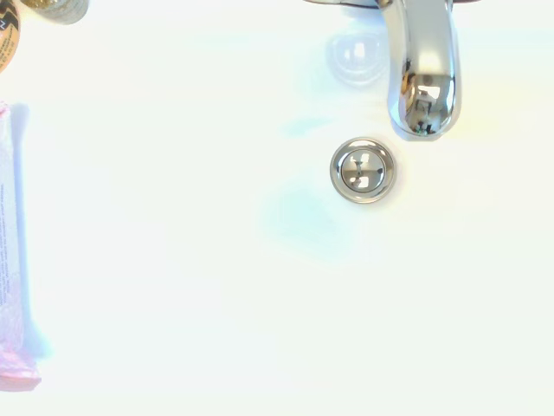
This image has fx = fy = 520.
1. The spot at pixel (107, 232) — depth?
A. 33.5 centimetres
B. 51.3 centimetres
A
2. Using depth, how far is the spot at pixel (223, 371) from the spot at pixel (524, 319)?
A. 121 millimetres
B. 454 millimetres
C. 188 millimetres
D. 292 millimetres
C
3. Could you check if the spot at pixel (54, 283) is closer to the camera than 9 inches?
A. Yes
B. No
B
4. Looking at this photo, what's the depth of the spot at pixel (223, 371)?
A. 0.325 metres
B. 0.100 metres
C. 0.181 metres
A
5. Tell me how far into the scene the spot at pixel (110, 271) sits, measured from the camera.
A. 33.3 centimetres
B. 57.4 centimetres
A
